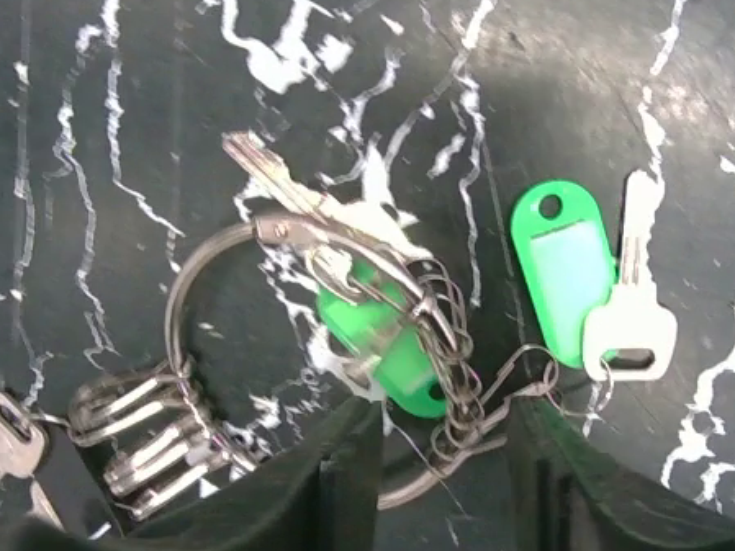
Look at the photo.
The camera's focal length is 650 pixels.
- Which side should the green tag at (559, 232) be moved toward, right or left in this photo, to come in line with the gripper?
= left
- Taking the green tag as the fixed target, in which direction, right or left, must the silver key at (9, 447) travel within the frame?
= right
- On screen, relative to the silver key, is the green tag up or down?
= up
